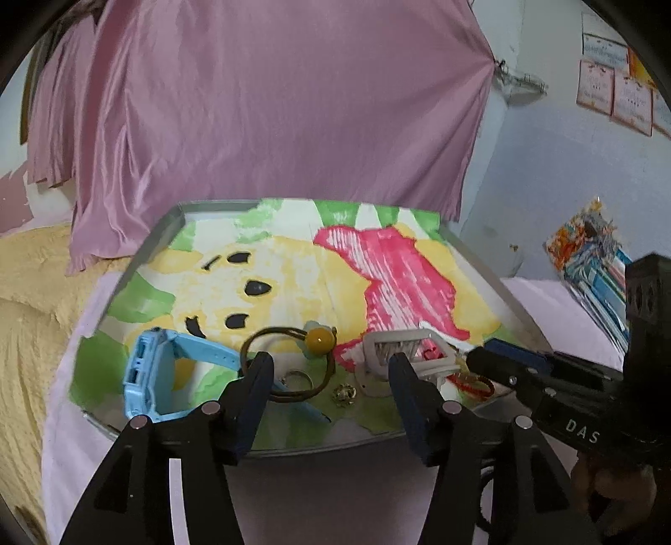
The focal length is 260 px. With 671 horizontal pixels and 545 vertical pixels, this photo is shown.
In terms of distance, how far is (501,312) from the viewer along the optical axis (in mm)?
238

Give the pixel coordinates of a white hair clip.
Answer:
(407, 348)

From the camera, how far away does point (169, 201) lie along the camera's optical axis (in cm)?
62.0

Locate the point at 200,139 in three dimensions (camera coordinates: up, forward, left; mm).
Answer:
(479, 627, 411)

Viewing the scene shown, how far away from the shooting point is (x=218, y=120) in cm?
62.0

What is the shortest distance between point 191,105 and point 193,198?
312mm

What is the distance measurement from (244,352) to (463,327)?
0.641 ft

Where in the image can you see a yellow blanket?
[34, 294]

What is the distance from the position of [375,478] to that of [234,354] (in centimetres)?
10.4

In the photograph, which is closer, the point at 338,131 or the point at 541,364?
the point at 541,364

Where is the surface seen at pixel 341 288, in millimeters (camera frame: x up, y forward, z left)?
(3, 233, -9)

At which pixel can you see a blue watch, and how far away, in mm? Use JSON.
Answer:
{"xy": [155, 377], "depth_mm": 96}

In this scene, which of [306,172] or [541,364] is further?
[306,172]

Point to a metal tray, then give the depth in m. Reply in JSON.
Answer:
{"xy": [482, 268], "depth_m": 0.269}

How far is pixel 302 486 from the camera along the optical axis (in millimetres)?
106

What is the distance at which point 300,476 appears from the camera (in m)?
0.110

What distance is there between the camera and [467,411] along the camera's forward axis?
0.234 feet

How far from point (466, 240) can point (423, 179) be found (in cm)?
55.8

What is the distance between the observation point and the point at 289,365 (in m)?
0.160

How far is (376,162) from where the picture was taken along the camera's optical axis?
2.870ft

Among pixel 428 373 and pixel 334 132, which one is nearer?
pixel 428 373

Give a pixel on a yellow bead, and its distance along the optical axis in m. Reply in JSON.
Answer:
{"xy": [319, 340], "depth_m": 0.154}

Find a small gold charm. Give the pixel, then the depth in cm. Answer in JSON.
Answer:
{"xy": [344, 393], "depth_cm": 15.0}
